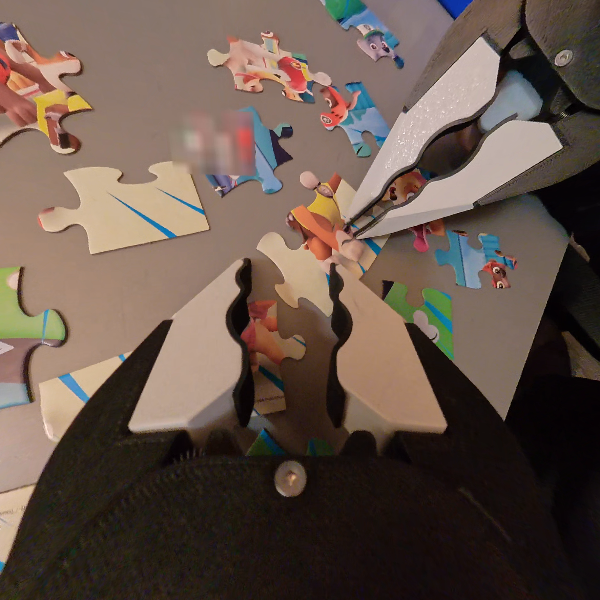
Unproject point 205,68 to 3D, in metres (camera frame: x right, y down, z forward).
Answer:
(-0.061, -0.148, 0.170)

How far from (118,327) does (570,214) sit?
1.244 feet

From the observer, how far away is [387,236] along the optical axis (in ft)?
0.624

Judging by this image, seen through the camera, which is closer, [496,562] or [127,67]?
[496,562]

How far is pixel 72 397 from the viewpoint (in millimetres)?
113

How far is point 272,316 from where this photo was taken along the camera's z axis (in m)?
0.151

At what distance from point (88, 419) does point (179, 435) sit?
0.073ft

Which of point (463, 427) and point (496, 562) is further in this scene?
point (463, 427)

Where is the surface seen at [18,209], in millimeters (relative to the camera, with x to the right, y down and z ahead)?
(-128, -41, 121)

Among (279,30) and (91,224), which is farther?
(279,30)

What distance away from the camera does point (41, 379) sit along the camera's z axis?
0.369 feet

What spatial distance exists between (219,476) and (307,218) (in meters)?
0.149

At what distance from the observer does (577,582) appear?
0.496ft

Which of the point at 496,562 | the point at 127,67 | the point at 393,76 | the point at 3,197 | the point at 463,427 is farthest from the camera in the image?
the point at 393,76

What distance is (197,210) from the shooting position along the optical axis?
14.9cm

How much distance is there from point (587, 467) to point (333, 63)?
32.9 centimetres

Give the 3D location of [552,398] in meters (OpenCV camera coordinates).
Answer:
(0.215, 0.084, 0.239)

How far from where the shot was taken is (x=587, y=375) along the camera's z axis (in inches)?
14.01

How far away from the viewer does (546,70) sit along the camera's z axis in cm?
12.0

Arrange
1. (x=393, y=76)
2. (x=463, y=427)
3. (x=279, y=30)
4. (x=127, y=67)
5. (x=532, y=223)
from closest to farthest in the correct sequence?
(x=463, y=427) → (x=127, y=67) → (x=279, y=30) → (x=393, y=76) → (x=532, y=223)

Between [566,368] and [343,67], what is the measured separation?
400 millimetres

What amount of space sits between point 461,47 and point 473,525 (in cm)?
18.0

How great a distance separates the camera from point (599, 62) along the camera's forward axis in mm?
111
